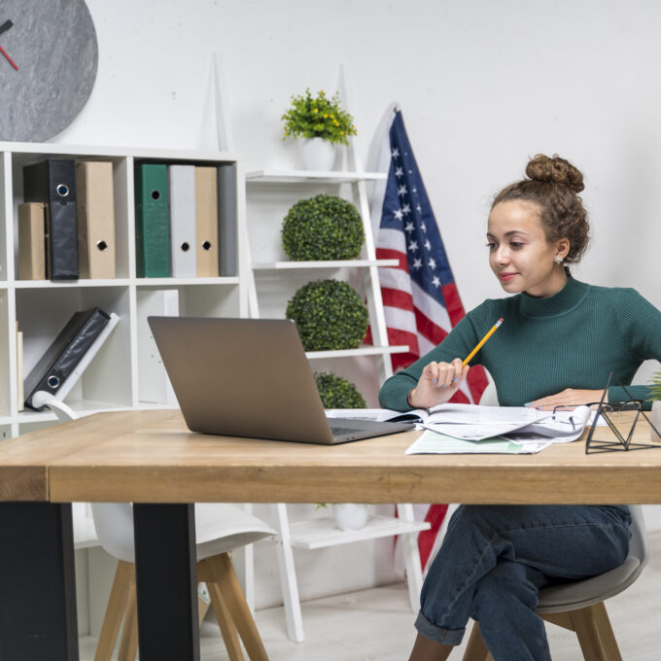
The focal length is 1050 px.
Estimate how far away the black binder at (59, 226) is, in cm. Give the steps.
Opposite edges: (49, 159), (52, 280)
Real size ≈ 30.9 cm
Apparent size = √((52 - 49)² + (280 - 159)²) = 121 px
Distance from the camera = focal length × real size / apparent size = 1050 × 30.9 / 121 = 268.1 cm
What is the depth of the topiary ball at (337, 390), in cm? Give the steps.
Opposite edges: (314, 374), (365, 406)
Real size ≈ 17.8 cm
Apparent size = √((365 - 314)² + (406 - 374)²) = 60 px
Distance from the camera = focal length × real size / apparent size = 1050 × 17.8 / 60 = 311.5 cm
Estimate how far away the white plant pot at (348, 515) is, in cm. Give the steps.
Opposite edges: (333, 517), (368, 517)
Real size ≈ 10.5 cm
Apparent size = 368 - 333 = 35 px
Distance from the camera = focal length × real size / apparent size = 1050 × 10.5 / 35 = 315.0 cm
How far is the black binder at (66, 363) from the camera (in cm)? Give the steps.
Opposite edges: (99, 308), (24, 408)
Real size ≈ 33.3 cm
Apparent size = √((99 - 24)² + (408 - 308)²) = 125 px
Distance from the camera = focal length × real size / apparent size = 1050 × 33.3 / 125 = 279.7 cm
